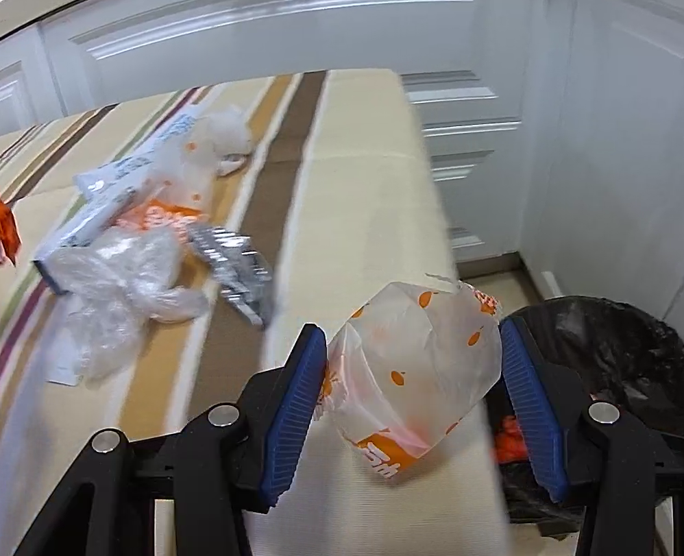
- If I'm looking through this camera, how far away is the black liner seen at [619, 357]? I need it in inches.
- Around 16.6 in.
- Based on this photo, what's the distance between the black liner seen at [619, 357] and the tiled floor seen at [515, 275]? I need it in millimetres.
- roughly 505 mm
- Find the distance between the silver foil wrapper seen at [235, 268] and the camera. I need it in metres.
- I'd estimate 0.181 m.
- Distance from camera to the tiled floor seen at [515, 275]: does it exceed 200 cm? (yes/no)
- No
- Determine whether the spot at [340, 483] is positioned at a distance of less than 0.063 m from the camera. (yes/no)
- No
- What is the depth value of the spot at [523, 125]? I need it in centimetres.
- Around 63.7 cm.
